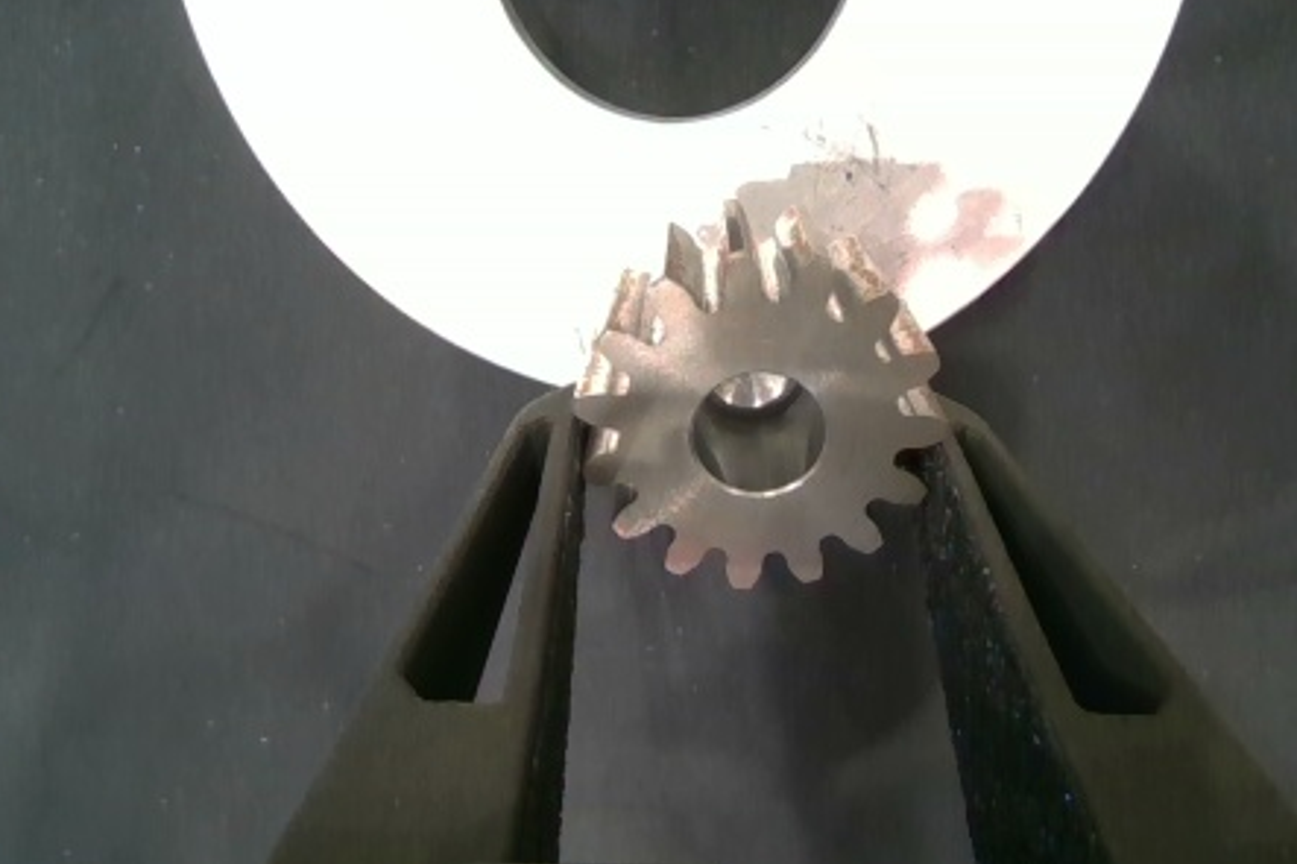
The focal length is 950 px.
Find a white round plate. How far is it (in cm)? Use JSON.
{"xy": [373, 130], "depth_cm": 13.9}
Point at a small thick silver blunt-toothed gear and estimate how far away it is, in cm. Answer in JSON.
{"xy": [759, 423], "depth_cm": 12.1}
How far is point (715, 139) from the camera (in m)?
0.138
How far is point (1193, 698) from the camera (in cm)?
7.7
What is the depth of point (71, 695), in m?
0.197
